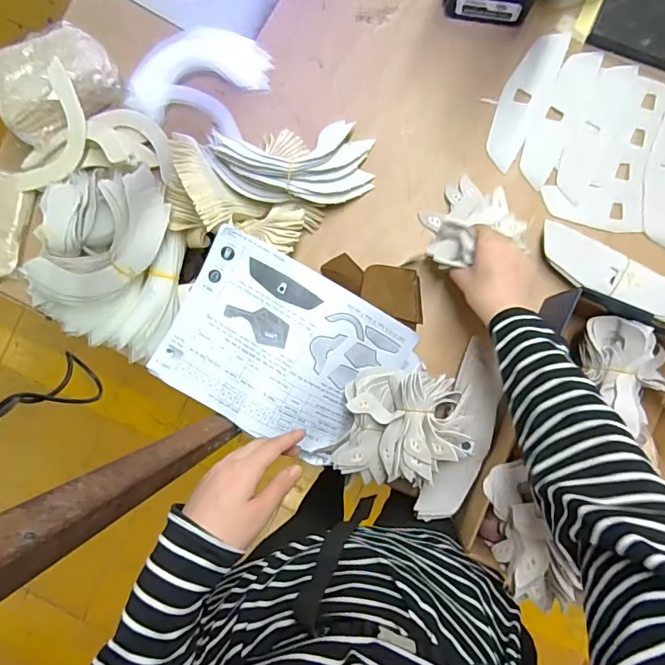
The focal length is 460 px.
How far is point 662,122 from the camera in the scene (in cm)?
60.4

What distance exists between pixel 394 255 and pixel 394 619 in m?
0.43

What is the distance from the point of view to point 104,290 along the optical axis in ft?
1.81

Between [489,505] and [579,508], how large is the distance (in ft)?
0.62

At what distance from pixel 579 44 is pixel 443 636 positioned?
2.365ft

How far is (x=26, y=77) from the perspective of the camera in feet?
1.99

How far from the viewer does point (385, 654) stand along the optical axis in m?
0.32

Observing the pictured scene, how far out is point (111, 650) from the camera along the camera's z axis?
1.048ft

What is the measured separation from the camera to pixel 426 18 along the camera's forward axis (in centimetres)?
63.2

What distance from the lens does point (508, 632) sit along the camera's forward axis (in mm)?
436

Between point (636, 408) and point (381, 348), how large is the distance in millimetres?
301

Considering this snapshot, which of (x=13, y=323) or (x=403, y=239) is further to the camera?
(x=13, y=323)

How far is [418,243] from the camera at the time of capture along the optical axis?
0.64 meters

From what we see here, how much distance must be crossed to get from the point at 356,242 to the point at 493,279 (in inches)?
8.38

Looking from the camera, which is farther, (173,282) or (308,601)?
(173,282)

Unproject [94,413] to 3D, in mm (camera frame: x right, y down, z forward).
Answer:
(-712, 243, 1402)

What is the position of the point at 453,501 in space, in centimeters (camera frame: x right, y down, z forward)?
(14.9, 20.9, 56.7)

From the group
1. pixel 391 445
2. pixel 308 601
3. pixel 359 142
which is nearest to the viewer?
pixel 308 601

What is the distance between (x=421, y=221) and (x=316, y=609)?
1.574 feet

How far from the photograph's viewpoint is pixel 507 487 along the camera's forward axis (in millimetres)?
494

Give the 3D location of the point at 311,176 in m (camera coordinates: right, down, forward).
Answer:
(-0.026, -0.198, 0.591)

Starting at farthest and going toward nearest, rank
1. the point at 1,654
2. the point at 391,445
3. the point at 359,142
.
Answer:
the point at 1,654 > the point at 359,142 > the point at 391,445

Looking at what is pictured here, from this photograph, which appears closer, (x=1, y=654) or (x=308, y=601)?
(x=308, y=601)
